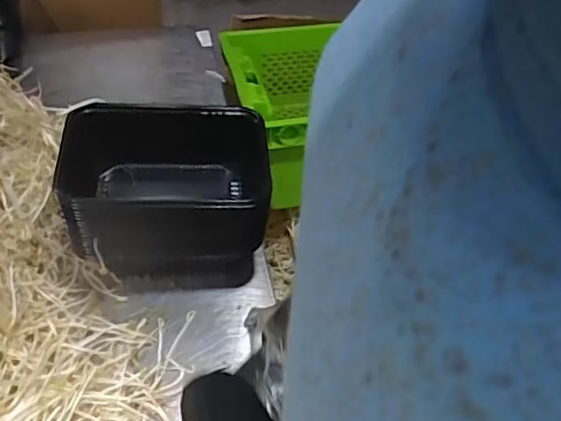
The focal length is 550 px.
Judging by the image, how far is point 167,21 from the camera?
2.72 m

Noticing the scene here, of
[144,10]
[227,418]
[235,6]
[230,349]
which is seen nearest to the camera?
[227,418]

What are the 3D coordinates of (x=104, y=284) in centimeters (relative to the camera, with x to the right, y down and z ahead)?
(-17.9, 7.5, 55.8)

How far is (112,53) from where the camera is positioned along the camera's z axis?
818 mm

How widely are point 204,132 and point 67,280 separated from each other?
0.21 metres

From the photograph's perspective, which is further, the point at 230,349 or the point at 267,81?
the point at 267,81

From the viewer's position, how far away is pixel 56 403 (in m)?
0.45

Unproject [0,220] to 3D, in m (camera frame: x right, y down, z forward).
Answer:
(-0.260, 0.009, 0.509)

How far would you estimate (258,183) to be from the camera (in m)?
0.57

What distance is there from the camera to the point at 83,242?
1.597 ft

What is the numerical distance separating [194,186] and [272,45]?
656mm

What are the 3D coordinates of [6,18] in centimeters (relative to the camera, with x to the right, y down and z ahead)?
(-37.3, -26.1, 74.8)

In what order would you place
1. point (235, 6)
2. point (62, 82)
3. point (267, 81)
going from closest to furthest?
point (62, 82), point (267, 81), point (235, 6)

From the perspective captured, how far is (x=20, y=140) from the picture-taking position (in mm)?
558

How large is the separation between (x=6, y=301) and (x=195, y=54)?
19.35 inches

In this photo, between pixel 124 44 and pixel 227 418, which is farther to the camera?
pixel 124 44

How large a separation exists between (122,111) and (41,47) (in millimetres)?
374

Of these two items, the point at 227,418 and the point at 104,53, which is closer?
the point at 227,418

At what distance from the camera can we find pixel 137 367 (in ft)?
1.67

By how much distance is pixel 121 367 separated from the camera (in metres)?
0.50

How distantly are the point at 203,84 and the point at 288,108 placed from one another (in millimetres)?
447

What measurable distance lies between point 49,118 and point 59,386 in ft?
0.94

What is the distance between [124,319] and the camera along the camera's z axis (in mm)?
545
